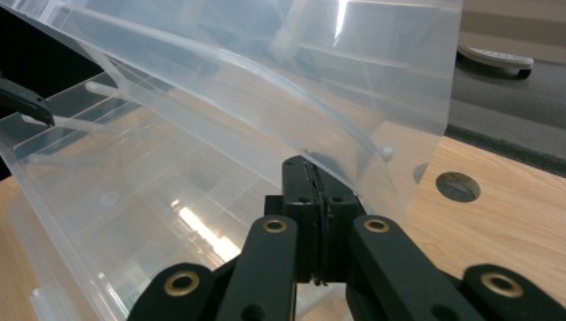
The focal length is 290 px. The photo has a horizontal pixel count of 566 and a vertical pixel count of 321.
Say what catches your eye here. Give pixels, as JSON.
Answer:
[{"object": "raised clear lid", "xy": [267, 87]}]

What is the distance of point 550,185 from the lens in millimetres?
344

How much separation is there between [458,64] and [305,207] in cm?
199.2

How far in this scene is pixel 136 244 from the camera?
1.110 ft

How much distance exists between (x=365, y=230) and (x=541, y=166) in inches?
56.06

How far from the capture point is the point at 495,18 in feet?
3.520

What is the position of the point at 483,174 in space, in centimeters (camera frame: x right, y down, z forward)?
(25.6, 1.8, 36.6)

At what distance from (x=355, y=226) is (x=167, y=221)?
1.073ft

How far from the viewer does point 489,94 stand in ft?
4.786

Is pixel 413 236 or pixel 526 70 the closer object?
pixel 413 236

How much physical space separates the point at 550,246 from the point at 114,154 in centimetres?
56.0

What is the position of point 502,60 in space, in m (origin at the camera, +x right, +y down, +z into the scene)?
(1.153, -0.520, 1.508)

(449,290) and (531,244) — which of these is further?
(531,244)

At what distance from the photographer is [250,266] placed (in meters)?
0.060

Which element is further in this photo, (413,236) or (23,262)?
(23,262)

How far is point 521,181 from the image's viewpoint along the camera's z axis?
35.3 cm

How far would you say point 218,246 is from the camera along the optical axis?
0.321 metres

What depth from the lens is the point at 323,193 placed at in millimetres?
91
